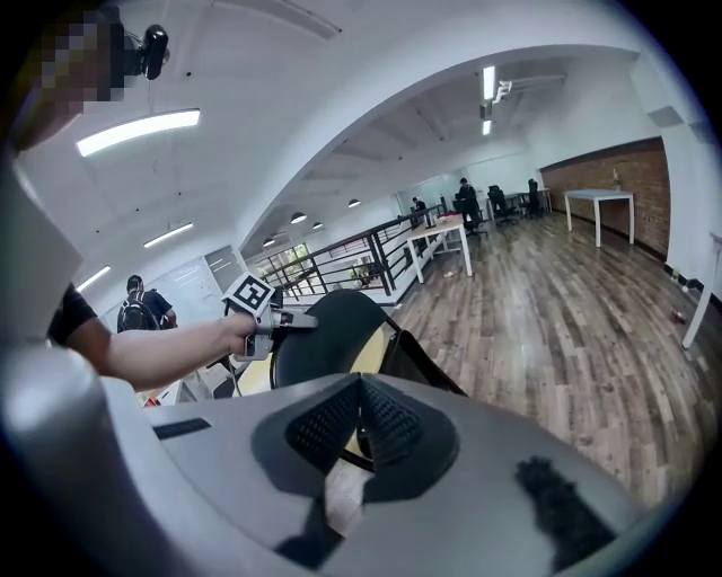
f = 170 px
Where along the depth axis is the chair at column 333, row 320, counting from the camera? approx. 17.1 in
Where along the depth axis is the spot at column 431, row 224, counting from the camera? approx. 85.4 in
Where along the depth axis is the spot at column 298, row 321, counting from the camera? approx. 13.4 in
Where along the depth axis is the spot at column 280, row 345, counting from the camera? approx. 12.2 in
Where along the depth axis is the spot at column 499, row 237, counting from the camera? approx. 120.5 in
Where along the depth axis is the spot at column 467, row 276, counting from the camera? approx. 83.3 in
